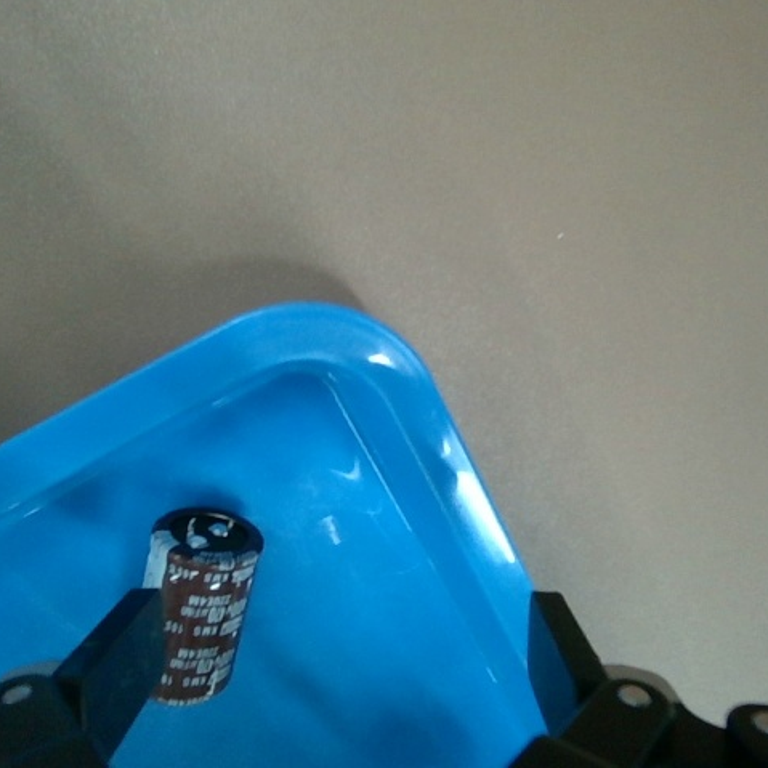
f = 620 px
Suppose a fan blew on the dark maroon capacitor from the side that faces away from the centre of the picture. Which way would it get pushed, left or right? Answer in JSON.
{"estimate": "right"}
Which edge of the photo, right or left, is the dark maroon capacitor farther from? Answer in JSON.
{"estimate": "right"}
